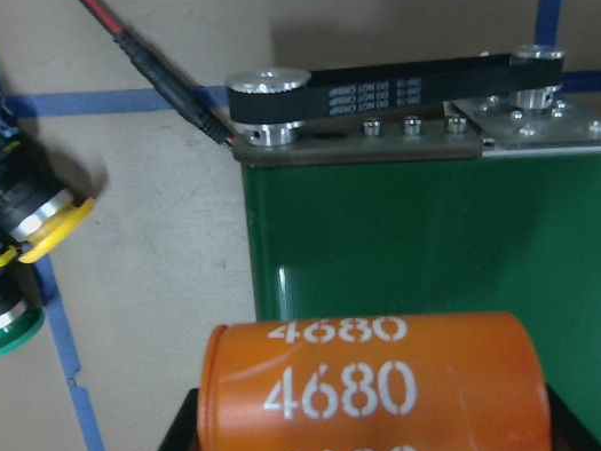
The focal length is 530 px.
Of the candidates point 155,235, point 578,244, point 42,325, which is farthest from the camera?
point 42,325

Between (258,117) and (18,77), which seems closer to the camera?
(258,117)

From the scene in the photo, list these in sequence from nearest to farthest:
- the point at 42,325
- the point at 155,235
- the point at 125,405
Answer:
the point at 155,235, the point at 42,325, the point at 125,405

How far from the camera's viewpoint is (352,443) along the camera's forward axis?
10.6 cm

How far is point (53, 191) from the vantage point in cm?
23.0

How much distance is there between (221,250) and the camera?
0.269m

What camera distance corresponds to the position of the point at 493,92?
18.6 centimetres

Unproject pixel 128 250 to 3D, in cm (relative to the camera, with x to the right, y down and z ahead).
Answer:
(-8.5, 1.2, 26.9)

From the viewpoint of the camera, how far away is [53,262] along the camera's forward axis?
27.2cm

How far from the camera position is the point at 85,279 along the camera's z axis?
27.6cm

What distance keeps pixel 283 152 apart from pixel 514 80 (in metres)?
0.089

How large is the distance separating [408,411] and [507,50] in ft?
0.586

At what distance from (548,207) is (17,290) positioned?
9.39 inches

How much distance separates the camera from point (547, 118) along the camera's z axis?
0.189 meters

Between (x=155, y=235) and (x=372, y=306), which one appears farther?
(x=155, y=235)

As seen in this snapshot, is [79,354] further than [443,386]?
Yes

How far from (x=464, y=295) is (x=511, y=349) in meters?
0.084

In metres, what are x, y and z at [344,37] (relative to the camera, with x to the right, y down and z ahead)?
(0.018, -0.080, 0.223)

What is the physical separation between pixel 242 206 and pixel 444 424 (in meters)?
0.170

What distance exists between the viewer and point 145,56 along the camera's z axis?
8.69 inches

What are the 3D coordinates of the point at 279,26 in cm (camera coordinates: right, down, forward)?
(-0.9, -8.3, 22.1)

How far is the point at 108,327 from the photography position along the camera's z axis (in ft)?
0.951

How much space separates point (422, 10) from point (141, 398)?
0.256m
